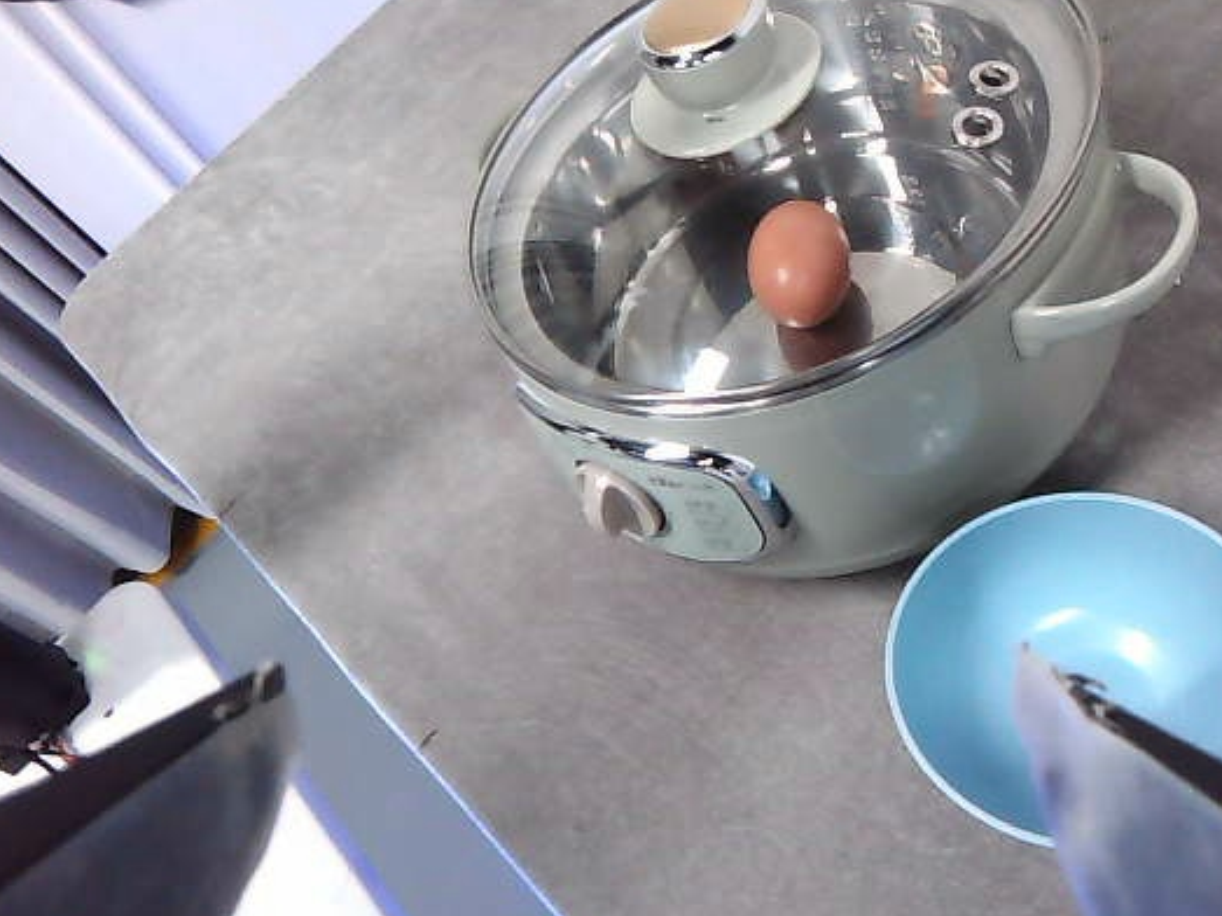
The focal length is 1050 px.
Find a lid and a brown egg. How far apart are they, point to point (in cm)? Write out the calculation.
Lid: at (905, 82), depth ≈ 42.9 cm
Brown egg: at (800, 246), depth ≈ 41.8 cm
Difference across the image ≈ 8.1 cm
Depth difference = 42.9 − 41.8 = 1.1 cm
Total distance = √(difference across the image² + depth difference²) = √(8.1² + 1.1²) = 8.2 cm
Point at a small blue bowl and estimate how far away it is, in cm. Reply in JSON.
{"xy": [1122, 587], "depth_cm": 37.4}
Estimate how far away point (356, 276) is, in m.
0.685
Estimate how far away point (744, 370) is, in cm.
48.1
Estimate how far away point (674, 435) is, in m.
0.350
